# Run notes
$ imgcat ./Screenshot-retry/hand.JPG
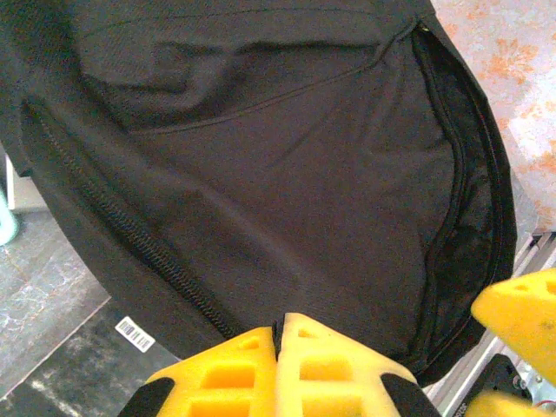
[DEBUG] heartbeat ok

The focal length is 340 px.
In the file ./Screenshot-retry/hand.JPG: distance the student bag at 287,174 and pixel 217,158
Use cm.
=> It's about 5 cm.
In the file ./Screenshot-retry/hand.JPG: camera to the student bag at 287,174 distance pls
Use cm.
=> Close to 25 cm.
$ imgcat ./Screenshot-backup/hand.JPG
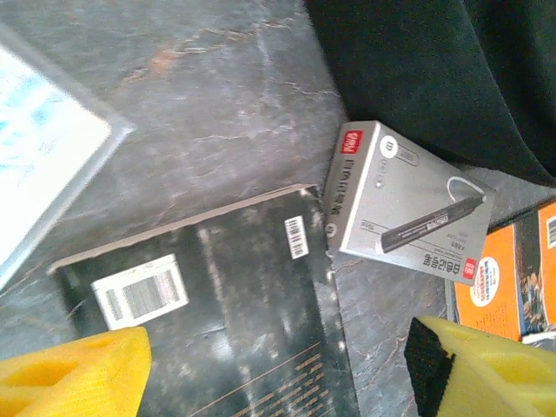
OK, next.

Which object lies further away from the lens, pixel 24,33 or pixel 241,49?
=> Pixel 241,49 is farther.
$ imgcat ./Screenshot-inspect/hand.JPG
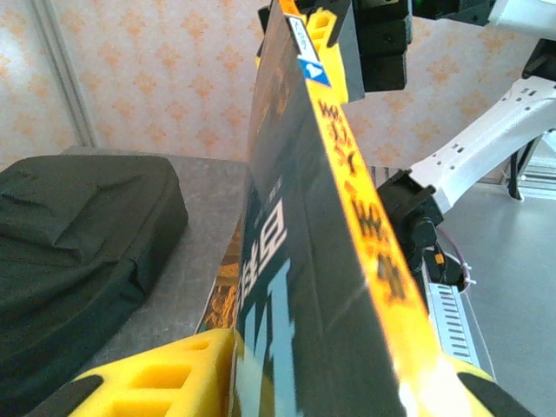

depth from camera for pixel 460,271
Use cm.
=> Around 52 cm.
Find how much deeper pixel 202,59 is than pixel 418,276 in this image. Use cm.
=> It's 21 cm deeper.
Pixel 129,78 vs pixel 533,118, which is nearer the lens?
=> Pixel 533,118 is closer to the camera.
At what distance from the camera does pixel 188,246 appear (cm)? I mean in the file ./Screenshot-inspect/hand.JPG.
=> It's roughly 57 cm from the lens.
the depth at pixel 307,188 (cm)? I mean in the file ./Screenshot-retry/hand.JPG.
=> Estimated at 26 cm.
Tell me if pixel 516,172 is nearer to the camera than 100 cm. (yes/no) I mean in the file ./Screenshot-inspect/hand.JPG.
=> Yes
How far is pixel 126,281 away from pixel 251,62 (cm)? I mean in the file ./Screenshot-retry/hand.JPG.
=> Somewhere around 17 cm.
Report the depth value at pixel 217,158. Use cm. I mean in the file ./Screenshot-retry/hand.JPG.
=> I'd estimate 22 cm.
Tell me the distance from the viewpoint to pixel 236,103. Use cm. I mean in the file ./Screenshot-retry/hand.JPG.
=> Estimated at 24 cm.
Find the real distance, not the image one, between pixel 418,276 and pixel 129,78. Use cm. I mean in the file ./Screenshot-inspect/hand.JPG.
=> They're about 74 cm apart.
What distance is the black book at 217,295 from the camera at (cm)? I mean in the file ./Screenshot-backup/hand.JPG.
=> 19 cm.
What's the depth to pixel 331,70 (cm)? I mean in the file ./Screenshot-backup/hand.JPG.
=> 23 cm.
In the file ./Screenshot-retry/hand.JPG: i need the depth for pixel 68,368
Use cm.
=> It's 20 cm away.
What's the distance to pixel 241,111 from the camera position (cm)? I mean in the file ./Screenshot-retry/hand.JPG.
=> Roughly 24 cm.
